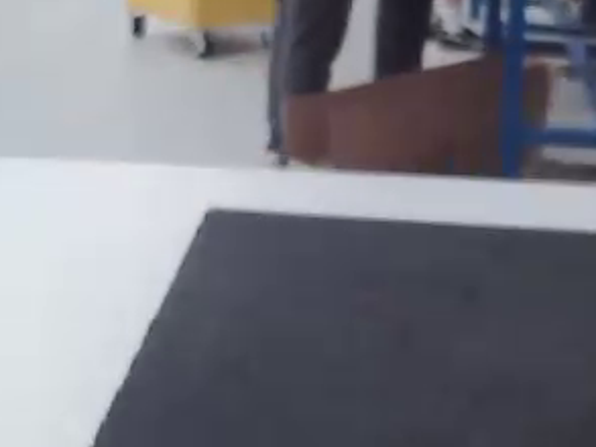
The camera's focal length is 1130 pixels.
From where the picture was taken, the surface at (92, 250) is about 913 mm away.
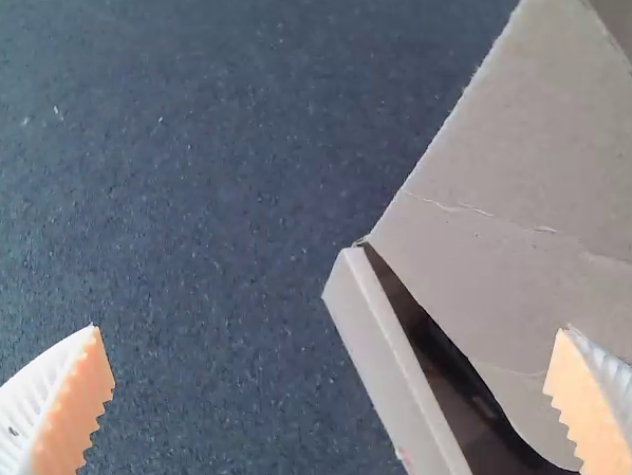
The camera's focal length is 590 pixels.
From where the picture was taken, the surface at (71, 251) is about 252 mm away.
